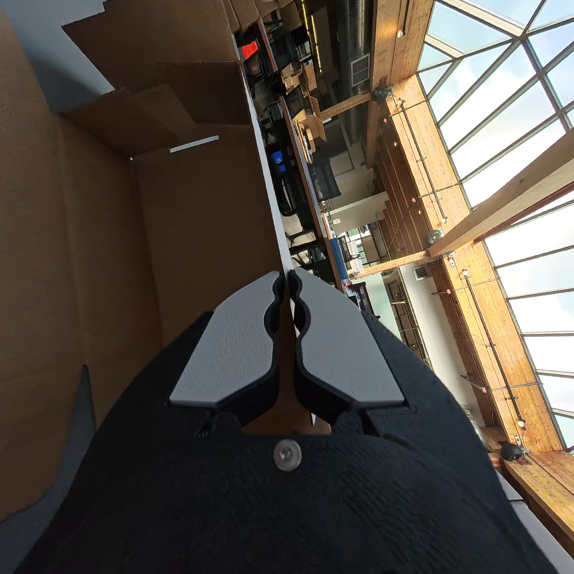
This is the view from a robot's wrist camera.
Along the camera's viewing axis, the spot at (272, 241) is 16.6 centimeters out.
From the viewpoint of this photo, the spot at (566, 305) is 459.0 centimeters away.
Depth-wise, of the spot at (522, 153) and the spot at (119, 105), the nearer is the spot at (119, 105).
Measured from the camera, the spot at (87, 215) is 14.3 centimeters away.
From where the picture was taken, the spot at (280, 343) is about 14.8 centimeters away.
